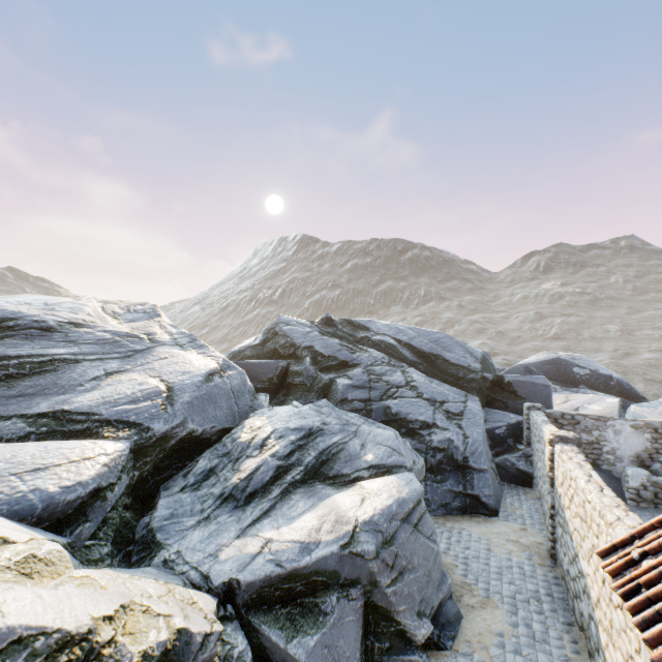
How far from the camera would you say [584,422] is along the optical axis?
13359 mm

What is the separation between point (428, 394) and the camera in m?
13.8

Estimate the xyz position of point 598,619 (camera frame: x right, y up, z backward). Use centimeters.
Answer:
(419, -451, -518)

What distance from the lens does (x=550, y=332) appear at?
189ft

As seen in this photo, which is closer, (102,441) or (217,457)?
(102,441)

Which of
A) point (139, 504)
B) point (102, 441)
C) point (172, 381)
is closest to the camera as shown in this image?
point (102, 441)

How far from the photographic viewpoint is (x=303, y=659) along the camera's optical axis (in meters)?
4.57

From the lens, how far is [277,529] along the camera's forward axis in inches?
248

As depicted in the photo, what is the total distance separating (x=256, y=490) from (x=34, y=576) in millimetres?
4145

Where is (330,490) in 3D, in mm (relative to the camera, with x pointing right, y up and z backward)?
(-12, -3615, -7488)

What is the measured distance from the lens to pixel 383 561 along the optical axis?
5.73 m

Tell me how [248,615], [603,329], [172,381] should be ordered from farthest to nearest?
[603,329]
[172,381]
[248,615]

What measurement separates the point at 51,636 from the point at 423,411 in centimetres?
1169

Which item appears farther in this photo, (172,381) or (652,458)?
(652,458)

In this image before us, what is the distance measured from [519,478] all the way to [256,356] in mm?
13527

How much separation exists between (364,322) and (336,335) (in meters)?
2.00

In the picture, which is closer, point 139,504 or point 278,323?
point 139,504

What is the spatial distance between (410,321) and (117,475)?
69.6 m

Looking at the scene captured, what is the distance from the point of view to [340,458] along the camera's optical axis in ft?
28.5

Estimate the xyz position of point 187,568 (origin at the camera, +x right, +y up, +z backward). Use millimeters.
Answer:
(-2479, -4107, -5727)

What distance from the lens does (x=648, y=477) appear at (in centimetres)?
1186

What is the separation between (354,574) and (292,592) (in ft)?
3.41

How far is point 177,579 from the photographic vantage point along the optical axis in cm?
528
